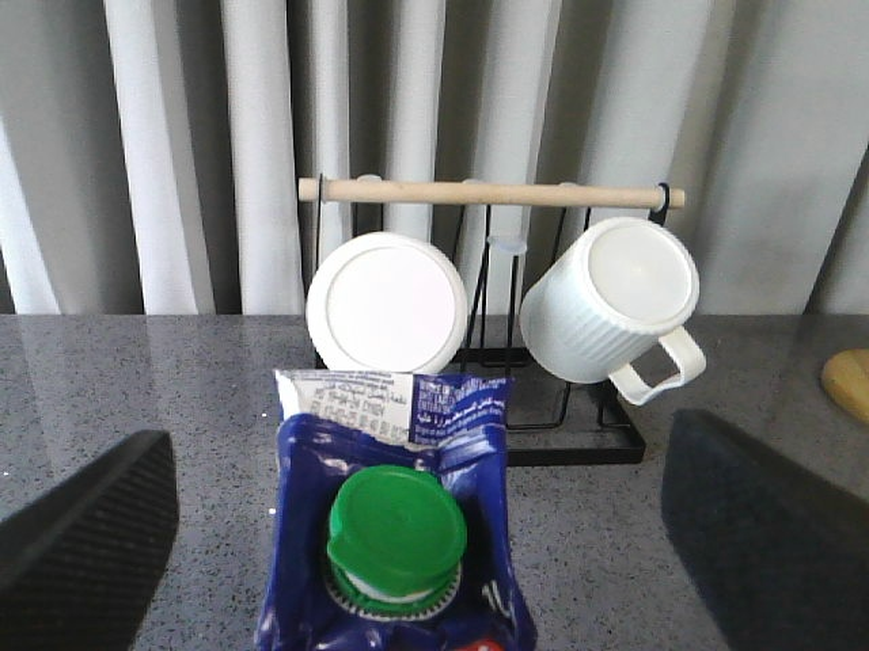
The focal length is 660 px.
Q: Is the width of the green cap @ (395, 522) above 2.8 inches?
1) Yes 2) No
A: 2
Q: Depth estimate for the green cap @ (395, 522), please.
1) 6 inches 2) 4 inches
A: 1
